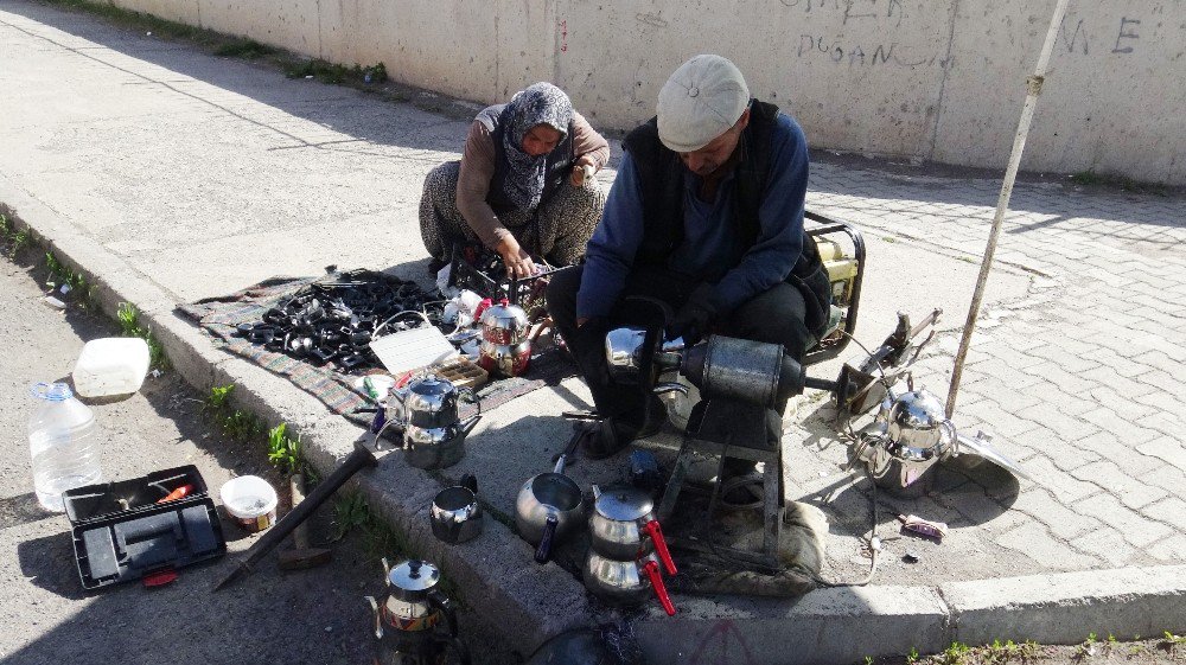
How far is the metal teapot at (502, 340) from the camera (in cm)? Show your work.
Edges: (505, 304), (505, 377)
True size ≈ 31.6 cm
Size in pixels = 377 − 304 = 73 px
Focal length ≈ 870 px
Distance from the camera = focal length × true size / size in pixels = 870 × 31.6 / 73 = 376.6 cm
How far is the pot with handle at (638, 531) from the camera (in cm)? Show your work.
Edges: (595, 486), (674, 576)
True size ≈ 33.4 cm
Size in pixels = √((674 − 595)² + (576 − 486)²) = 120 px
Distance from the camera = focal length × true size / size in pixels = 870 × 33.4 / 120 = 242.2 cm
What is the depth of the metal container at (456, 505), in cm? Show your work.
Edges: (465, 474), (465, 543)
True size ≈ 21.9 cm
Size in pixels = 543 − 474 = 69 px
Distance from the camera = focal length × true size / size in pixels = 870 × 21.9 / 69 = 276.1 cm
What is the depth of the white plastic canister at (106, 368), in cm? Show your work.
Edges: (73, 368), (149, 368)
True size ≈ 34.6 cm
Size in pixels = 149 − 73 = 76 px
Distance from the camera = focal length × true size / size in pixels = 870 × 34.6 / 76 = 396.1 cm
